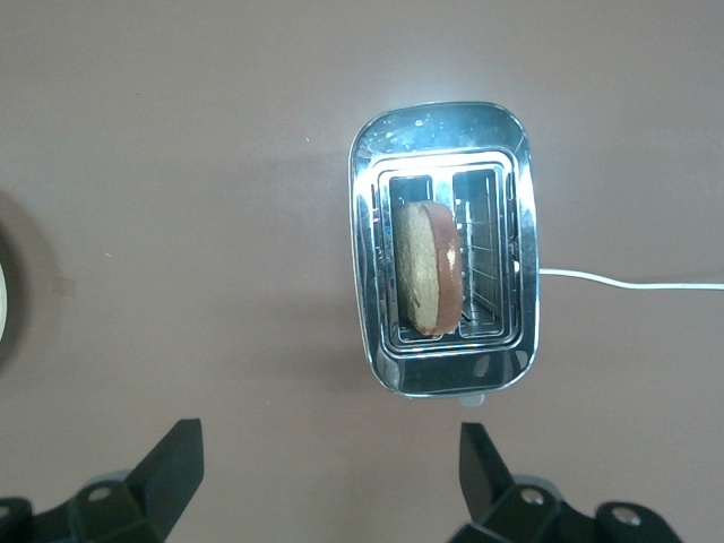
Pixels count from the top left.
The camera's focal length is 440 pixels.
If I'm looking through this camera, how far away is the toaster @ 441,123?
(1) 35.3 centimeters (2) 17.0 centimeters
1
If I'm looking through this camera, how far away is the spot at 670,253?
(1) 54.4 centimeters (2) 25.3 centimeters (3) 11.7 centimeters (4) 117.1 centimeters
1
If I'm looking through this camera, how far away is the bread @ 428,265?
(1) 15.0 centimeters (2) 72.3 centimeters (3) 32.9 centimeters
3
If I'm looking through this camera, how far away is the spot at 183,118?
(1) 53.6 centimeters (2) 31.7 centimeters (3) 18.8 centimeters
1
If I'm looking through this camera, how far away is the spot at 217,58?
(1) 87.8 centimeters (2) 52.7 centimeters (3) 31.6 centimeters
2
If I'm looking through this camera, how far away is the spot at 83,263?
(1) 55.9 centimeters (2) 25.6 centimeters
1
